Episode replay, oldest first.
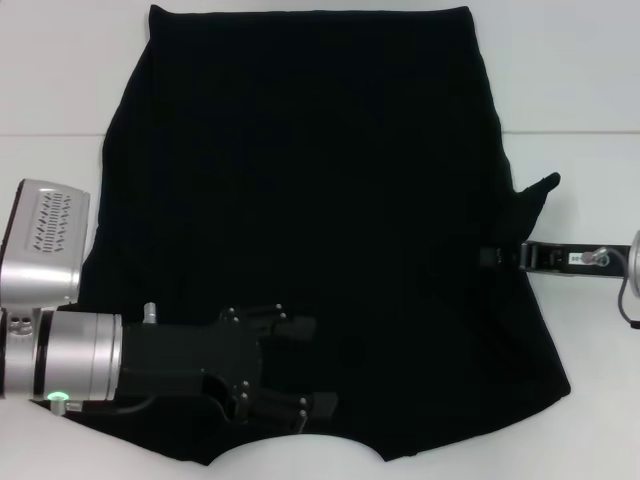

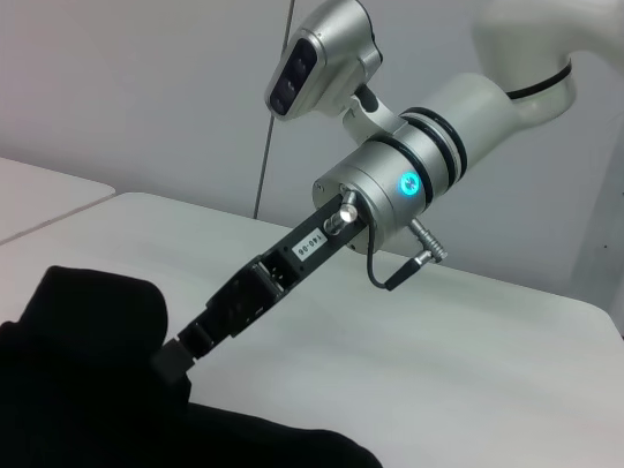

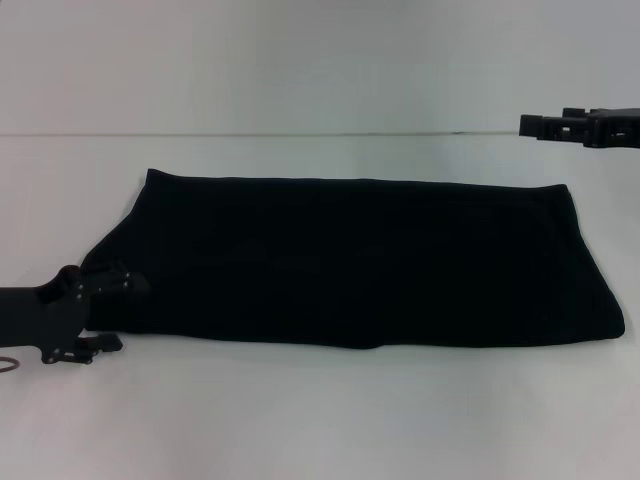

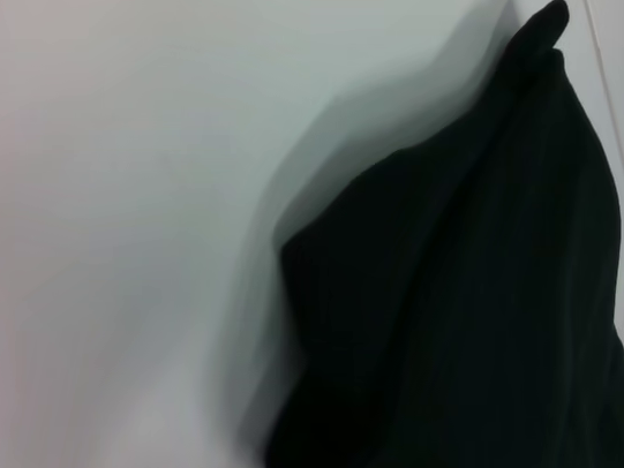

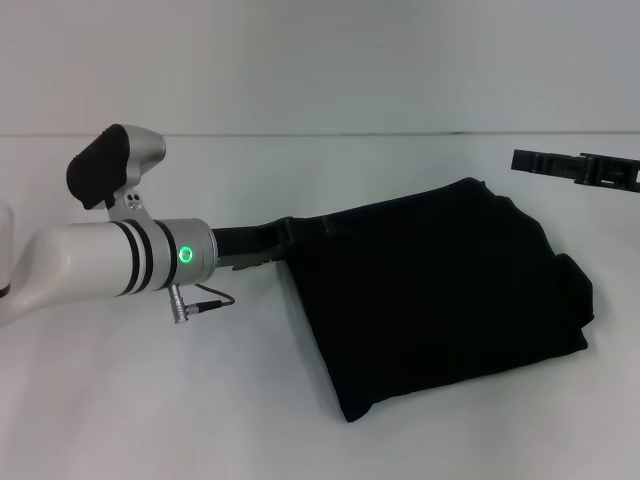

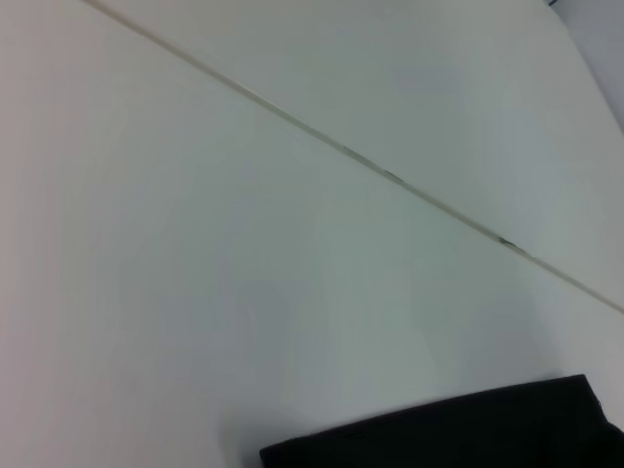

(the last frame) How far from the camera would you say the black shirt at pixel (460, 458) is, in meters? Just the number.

0.269

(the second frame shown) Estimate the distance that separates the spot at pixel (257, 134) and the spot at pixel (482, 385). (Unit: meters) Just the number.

0.448

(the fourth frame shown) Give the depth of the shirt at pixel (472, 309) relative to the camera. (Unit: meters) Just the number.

0.224

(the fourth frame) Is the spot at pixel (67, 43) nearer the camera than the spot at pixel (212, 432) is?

Yes.

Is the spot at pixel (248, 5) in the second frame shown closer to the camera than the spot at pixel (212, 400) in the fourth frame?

No.

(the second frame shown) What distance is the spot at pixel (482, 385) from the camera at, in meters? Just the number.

0.558

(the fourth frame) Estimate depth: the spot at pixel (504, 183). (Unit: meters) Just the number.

0.249

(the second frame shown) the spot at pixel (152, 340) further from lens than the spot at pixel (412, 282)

No.

